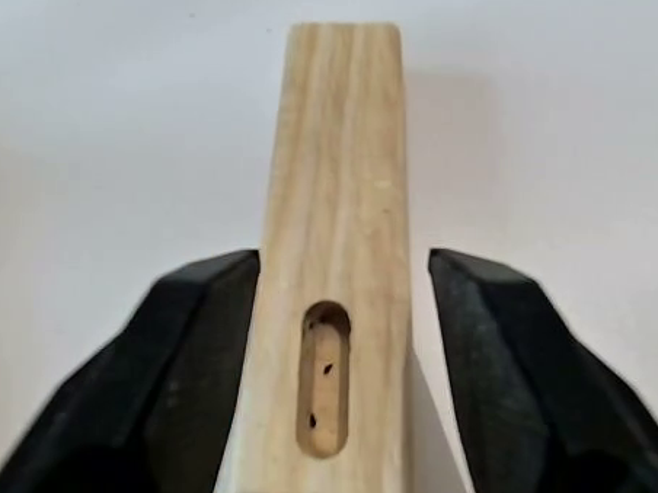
Pixel x=222, y=297 and pixel x=297, y=239: which is further from the camera? Reply in plain English. -> Probably pixel x=297, y=239.
Who is nearer to the camera, pixel x=338, y=450 or pixel x=288, y=157? Reply in plain English. -> Pixel x=338, y=450 is in front.
Looking at this photo, what's the depth of pixel x=236, y=399? I need it in inches. Reply in plain English. -> Somewhere near 3.6 inches.
